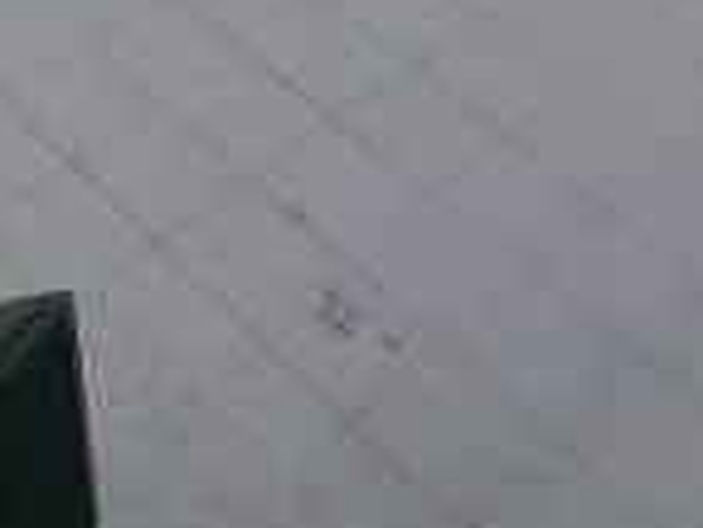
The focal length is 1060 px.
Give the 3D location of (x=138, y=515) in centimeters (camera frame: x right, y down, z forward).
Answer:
(-3.0, 3.6, 15.1)

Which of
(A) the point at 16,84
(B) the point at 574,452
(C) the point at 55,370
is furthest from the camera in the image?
(A) the point at 16,84

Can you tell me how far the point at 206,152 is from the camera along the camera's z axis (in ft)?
0.625

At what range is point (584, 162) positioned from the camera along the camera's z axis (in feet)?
0.614

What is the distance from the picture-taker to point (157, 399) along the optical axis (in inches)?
6.38

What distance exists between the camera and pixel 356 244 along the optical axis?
0.178 metres

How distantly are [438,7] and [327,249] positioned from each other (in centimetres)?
6.3

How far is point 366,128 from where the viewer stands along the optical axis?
193 millimetres

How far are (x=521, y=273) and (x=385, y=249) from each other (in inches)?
0.91

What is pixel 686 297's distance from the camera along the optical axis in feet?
0.558

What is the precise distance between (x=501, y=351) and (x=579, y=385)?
13 mm

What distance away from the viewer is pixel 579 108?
0.640ft

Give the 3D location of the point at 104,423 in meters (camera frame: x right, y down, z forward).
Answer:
(-0.036, 0.024, 0.160)

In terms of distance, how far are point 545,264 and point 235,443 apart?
2.32 inches

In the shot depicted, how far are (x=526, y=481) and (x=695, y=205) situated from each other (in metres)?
0.062

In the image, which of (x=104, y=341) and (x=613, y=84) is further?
(x=613, y=84)

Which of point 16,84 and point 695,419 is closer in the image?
point 695,419

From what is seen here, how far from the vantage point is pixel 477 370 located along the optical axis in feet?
0.536

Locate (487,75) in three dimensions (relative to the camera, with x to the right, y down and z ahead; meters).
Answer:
(0.026, -0.036, 0.201)

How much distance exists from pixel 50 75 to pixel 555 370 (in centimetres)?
10.9

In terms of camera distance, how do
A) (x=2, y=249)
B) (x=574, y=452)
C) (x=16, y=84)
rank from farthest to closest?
(x=16, y=84)
(x=2, y=249)
(x=574, y=452)

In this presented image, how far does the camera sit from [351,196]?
184 millimetres
